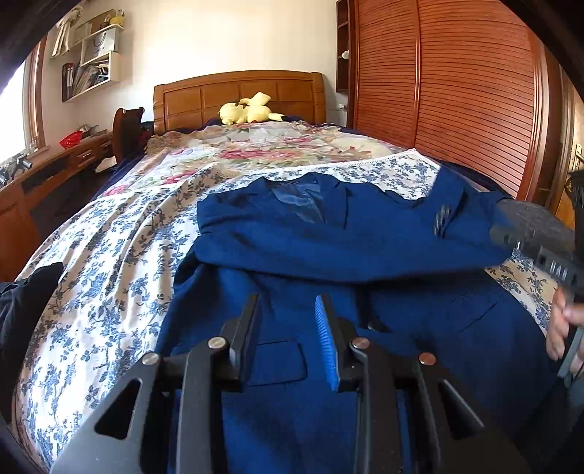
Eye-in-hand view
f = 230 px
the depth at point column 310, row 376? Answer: 165 mm
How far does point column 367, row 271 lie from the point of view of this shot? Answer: 268 mm
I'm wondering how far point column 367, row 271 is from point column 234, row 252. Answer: 178 mm
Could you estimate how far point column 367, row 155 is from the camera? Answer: 848 mm
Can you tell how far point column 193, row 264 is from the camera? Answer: 295 mm
